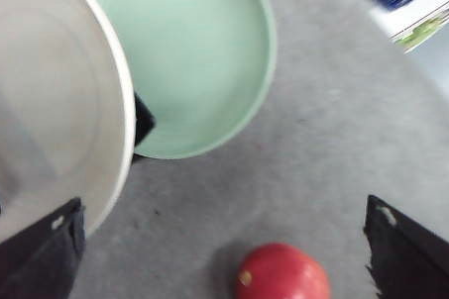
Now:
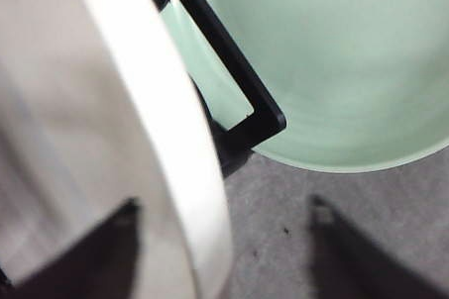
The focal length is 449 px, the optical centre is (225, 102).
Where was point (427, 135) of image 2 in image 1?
[233, 126]
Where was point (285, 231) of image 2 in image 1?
[156, 212]
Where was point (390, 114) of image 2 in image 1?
[214, 120]
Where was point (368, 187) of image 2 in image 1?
[209, 188]
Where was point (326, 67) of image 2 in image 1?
[179, 100]
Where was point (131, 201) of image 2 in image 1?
on the gripper
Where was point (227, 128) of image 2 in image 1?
hidden
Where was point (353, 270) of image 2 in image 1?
on the gripper
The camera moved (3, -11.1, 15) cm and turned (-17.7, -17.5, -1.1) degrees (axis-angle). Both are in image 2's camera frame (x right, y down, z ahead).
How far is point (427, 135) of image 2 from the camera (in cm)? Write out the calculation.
In image 1: (233, 126)
Lens distortion: small
Without the rotation = (233, 126) rotated by (17.7, 17.5, 1.1) degrees = (380, -17)
Shift in y = -17 - 135 = -152 px
Pixels from centre = -17 - 102 = -119 px
Depth = (focal length × move down - pixels from centre × move ahead) / shift = (449 × (-11.1) - (-119) × 15) / (-152) = (-4983.9 - (-1785)) / (-152) = -3198.9 / (-152) = 21.0 cm
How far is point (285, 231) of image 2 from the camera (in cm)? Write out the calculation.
In image 1: (156, 212)
Lens distortion: small
Without the rotation = (156, 212) rotated by (17.7, 17.5, 1.1) degrees = (295, 70)
Shift in y = 70 - 231 = -161 px
Pixels from centre = 70 - 102 = -32 px
Depth = (focal length × move down - pixels from centre × move ahead) / shift = (449 × (-11.1) - (-32) × 15) / (-161) = (-4983.9 - (-480)) / (-161) = -4503.9 / (-161) = 28.0 cm
